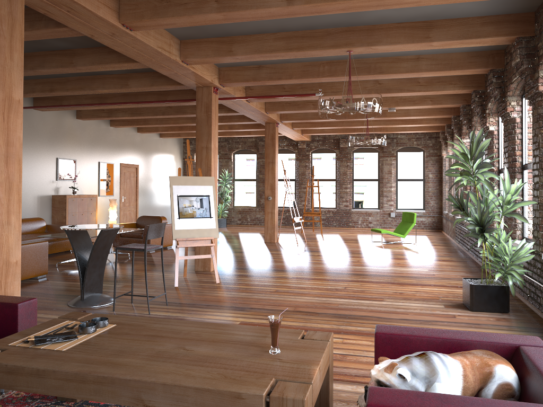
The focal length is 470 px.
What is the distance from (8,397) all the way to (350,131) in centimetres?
1254

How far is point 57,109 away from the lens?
1049cm

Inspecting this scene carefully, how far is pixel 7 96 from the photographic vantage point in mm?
3660

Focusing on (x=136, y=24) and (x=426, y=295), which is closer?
(x=136, y=24)

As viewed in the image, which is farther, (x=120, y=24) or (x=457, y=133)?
(x=457, y=133)

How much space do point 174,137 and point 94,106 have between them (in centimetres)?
601

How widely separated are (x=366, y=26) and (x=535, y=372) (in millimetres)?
4591

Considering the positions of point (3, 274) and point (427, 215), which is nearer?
point (3, 274)

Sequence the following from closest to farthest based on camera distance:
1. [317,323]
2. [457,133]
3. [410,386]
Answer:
[410,386], [317,323], [457,133]

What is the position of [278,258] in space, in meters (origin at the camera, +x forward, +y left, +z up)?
(9.28, -0.13, -1.52)

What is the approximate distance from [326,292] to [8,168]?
13.6 ft

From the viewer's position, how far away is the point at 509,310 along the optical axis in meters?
5.39

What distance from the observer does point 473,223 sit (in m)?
5.28

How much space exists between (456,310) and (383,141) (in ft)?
16.5

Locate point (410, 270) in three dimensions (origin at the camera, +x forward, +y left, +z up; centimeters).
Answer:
(802, -238, -152)

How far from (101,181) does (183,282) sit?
699 centimetres

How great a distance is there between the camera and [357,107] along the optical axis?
5.53 metres

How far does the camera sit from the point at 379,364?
2.18 metres

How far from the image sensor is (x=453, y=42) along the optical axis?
556 centimetres

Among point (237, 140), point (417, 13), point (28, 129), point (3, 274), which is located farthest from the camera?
point (237, 140)

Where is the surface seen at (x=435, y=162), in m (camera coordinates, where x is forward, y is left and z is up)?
(15.68, -5.48, 0.63)

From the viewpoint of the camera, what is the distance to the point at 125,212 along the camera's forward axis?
46.4ft

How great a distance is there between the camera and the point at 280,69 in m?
7.52
